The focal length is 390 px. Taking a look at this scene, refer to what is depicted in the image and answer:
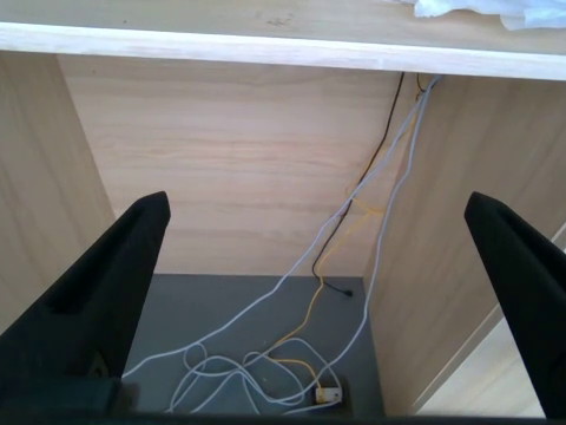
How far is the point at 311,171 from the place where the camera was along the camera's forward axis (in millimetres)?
967

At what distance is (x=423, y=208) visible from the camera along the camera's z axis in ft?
2.650

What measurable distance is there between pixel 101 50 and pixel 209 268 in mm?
1012

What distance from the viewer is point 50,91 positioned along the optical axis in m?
0.750

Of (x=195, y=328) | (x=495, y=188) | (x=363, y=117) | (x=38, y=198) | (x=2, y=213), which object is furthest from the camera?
(x=195, y=328)

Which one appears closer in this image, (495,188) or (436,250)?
(495,188)

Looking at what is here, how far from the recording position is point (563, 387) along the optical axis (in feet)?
0.277

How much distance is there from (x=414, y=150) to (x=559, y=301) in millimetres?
828

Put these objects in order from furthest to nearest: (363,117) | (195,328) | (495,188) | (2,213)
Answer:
(195,328) → (363,117) → (2,213) → (495,188)

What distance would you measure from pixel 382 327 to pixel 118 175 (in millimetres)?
781

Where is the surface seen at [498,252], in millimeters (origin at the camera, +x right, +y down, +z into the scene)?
(63, 12, 113)

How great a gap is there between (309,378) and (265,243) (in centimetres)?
38.8

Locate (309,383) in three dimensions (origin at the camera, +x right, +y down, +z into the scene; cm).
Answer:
(7.5, 46.0, 104.6)

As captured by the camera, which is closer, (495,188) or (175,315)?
(495,188)

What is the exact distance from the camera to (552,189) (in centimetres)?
45.3

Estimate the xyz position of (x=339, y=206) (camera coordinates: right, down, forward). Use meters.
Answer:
(0.152, -0.014, 1.044)

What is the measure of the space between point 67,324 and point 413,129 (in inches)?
33.96

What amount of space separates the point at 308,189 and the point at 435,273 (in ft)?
1.268

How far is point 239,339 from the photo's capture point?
1.118 m

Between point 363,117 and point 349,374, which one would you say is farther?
point 349,374

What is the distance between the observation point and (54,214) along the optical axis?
0.780 m

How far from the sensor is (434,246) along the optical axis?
2.488ft

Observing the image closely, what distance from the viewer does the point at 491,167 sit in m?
0.583
